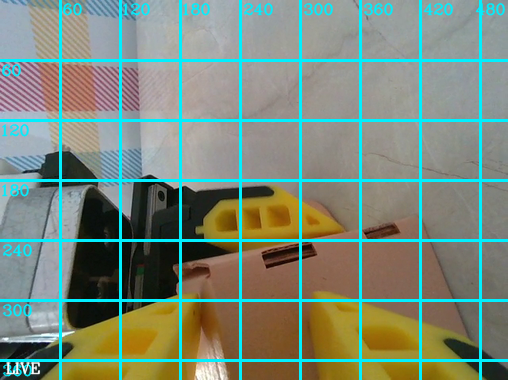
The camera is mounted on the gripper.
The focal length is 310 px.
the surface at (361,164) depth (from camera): 16 centimetres
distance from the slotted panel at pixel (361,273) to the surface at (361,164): 7 centimetres
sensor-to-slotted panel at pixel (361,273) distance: 11 centimetres
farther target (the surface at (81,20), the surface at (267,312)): the surface at (81,20)
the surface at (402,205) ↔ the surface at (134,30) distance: 63 centimetres
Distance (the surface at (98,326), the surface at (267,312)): 4 centimetres
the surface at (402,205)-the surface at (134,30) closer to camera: the surface at (402,205)
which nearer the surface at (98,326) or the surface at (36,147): the surface at (98,326)
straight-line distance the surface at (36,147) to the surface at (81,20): 26 centimetres
